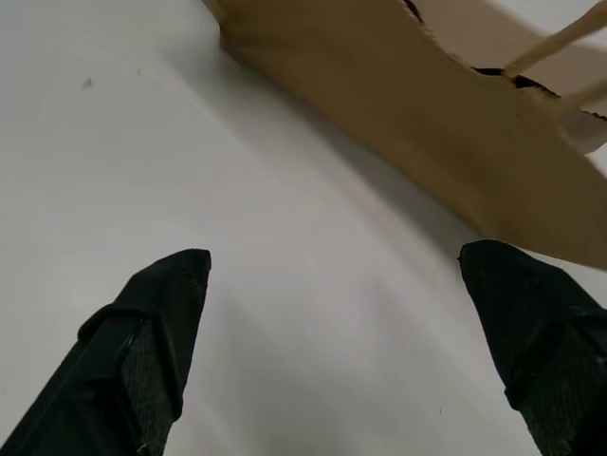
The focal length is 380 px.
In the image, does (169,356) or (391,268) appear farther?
(391,268)

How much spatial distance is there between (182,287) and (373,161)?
0.501ft

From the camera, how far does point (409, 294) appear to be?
18.1 centimetres

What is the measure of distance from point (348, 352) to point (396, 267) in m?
0.05

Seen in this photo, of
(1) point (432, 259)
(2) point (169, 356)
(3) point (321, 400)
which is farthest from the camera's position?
(1) point (432, 259)

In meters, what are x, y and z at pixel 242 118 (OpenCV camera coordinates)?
(-0.030, -0.058, 0.199)

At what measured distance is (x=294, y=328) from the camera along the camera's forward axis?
0.518 feet

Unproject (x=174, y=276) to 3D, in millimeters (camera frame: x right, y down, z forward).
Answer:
(-26, 10, 78)

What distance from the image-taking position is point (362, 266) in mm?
181

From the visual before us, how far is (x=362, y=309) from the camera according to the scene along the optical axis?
0.17 metres

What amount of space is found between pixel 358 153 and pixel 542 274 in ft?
0.48

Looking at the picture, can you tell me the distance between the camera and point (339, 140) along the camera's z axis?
0.21 meters

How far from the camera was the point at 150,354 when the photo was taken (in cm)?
6.6

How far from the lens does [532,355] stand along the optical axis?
2.78 inches

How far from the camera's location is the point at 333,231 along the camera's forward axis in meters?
0.18

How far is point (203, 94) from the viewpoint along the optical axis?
0.20m

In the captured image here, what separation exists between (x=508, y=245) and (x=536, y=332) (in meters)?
0.03

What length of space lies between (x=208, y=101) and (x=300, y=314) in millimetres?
121

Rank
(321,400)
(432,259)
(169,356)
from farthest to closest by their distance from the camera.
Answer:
(432,259) > (321,400) > (169,356)

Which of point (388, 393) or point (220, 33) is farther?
point (220, 33)

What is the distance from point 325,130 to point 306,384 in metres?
0.13

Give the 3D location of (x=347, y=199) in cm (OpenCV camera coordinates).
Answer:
(2.5, -1.4, 19.5)

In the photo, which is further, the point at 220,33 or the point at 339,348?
the point at 220,33
